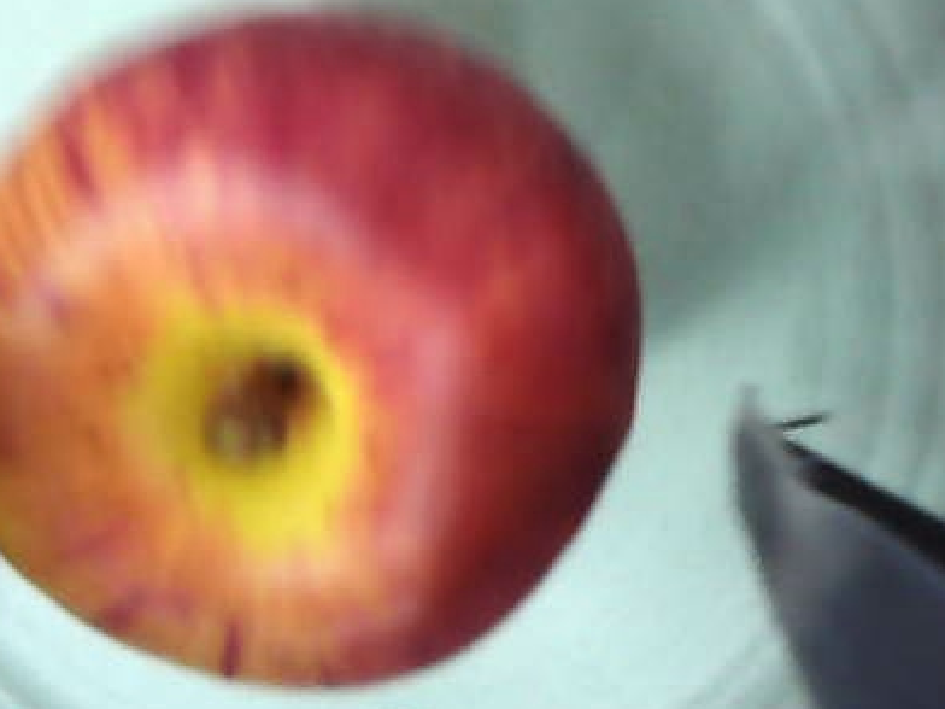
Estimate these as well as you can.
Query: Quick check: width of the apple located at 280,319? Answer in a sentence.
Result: A gripper closing on the apple located at 280,319 needs an opening of about 0.061m.
